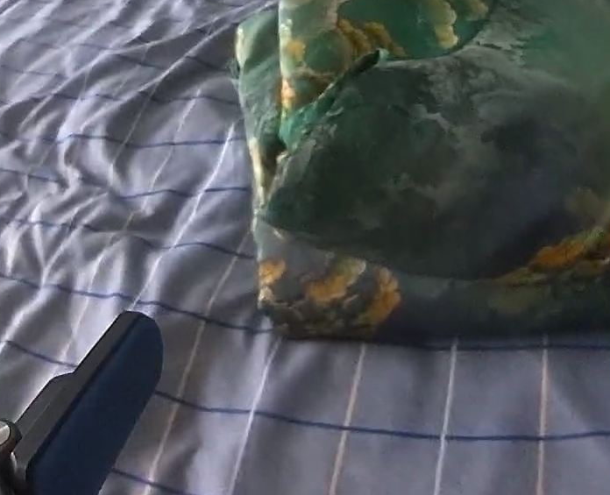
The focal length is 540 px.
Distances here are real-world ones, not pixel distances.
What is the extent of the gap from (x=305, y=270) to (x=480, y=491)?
0.460 ft

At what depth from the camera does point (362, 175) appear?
238mm

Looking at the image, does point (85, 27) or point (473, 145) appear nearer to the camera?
point (473, 145)

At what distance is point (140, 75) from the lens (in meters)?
0.492

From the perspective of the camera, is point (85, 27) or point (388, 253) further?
point (85, 27)

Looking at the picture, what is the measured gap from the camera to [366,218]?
243mm

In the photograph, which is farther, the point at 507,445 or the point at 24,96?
the point at 24,96

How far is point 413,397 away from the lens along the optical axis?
277 millimetres

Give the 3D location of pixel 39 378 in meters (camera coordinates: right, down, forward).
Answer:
(-0.176, 0.090, 0.319)

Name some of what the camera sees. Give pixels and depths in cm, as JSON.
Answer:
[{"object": "blue checked bedsheet", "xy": [482, 462], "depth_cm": 24.5}, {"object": "green garment", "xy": [482, 146], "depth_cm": 23.4}, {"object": "bed", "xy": [61, 76], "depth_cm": 54.2}]

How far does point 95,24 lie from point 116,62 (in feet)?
0.520

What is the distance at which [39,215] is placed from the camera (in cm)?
41.4

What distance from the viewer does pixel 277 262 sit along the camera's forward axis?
0.877 ft

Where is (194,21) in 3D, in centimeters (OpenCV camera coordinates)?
(-13.0, -24.5, 55.6)

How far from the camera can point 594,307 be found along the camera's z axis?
0.852 feet

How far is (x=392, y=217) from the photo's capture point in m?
0.243

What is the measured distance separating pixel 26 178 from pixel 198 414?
290mm

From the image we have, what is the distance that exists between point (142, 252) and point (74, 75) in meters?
0.270
